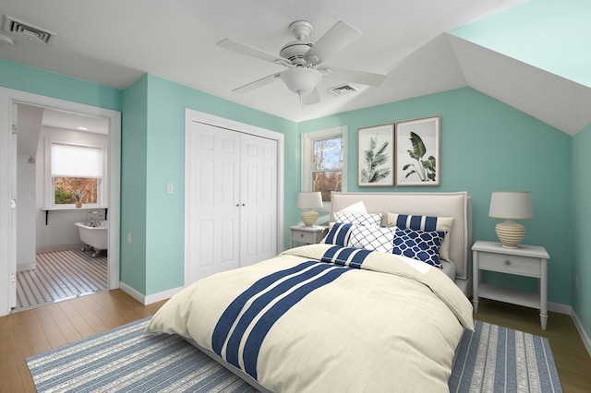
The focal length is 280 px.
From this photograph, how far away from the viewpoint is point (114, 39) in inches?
92.3

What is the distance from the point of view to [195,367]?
1.85 meters

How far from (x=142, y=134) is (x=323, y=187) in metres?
2.72

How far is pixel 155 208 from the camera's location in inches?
121

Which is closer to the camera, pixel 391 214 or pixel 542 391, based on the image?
pixel 542 391

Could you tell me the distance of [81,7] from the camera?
6.40ft

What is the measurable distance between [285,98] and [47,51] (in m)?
2.41

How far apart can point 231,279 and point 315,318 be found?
32.4 inches

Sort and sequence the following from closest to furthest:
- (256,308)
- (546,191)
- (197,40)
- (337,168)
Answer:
(256,308) → (197,40) → (546,191) → (337,168)

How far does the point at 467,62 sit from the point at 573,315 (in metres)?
2.52

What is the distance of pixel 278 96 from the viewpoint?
3.64 metres

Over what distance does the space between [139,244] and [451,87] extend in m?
3.97

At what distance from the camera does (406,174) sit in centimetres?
367

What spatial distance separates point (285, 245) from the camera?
467 cm

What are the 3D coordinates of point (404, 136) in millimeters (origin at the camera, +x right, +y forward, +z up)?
(1430, 3672, 790)

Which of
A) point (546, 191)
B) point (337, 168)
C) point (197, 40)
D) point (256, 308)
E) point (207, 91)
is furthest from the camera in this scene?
point (337, 168)

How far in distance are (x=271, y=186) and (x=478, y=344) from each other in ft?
10.6

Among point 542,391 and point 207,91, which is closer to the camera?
point 542,391

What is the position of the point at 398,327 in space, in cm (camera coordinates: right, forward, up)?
(51, 139, -65)

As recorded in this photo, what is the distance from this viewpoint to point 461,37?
6.98 feet

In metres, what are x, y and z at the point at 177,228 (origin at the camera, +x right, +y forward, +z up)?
(-1.37, 3.27, -0.37)

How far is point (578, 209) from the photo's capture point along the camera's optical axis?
8.01ft

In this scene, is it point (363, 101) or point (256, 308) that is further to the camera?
point (363, 101)
